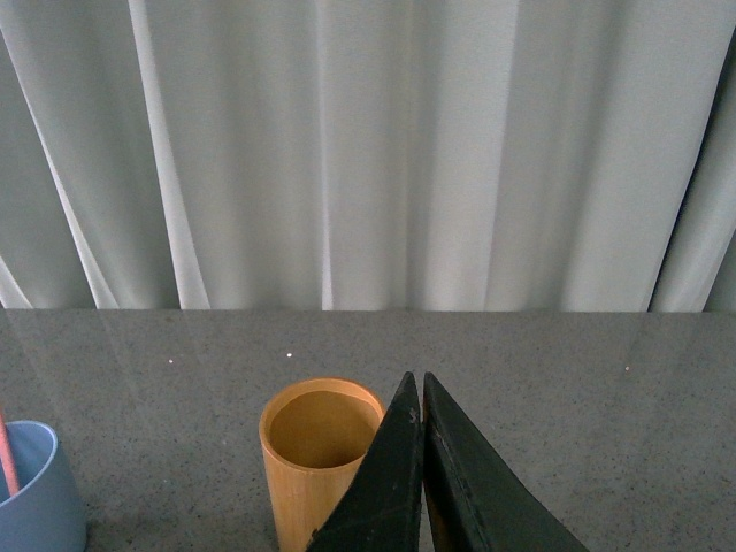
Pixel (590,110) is 26.5 centimetres above the work surface.
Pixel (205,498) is 0.0 centimetres above the work surface.
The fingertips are 28.3 centimetres off the work surface.
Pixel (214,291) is 3.1 centimetres above the work surface.
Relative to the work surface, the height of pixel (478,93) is 28.6 centimetres.
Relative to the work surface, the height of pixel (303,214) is 13.3 centimetres.
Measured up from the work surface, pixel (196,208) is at 15.8 centimetres.
